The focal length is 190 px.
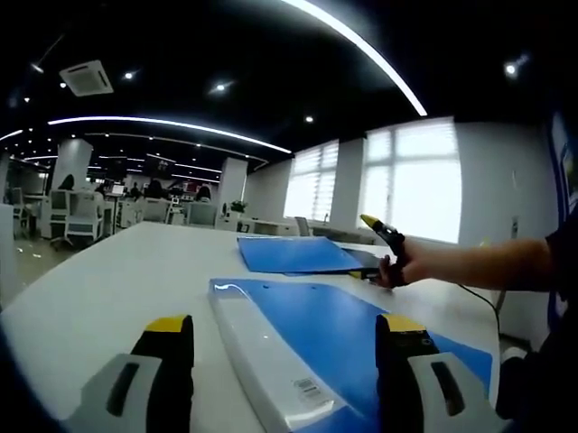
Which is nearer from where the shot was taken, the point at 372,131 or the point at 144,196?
the point at 144,196

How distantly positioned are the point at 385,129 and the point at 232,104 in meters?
2.750

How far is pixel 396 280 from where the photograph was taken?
343 mm

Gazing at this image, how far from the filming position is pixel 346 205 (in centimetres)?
324.8

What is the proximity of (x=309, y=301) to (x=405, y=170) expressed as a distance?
2.836m

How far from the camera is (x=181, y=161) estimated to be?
207.92 inches

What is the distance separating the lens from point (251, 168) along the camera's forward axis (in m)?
6.289

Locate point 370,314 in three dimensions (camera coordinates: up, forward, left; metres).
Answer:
(-0.117, 0.222, -0.114)

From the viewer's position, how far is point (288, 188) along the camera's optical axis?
4919 millimetres

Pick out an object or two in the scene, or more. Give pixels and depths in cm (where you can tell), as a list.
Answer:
- blue folder (343, 339): 15.4 cm
- white table (108, 290)

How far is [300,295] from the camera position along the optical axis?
25.4 cm

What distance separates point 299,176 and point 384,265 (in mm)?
4480

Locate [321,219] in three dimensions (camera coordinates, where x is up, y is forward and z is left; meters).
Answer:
(0.174, 3.813, -0.711)

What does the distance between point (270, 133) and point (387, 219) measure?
10.367 feet

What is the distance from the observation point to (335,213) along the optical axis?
346.6 centimetres

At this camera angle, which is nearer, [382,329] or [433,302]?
[382,329]

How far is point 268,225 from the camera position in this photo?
3854mm

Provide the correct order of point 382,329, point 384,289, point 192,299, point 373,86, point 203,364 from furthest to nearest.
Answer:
point 373,86 → point 384,289 → point 192,299 → point 203,364 → point 382,329
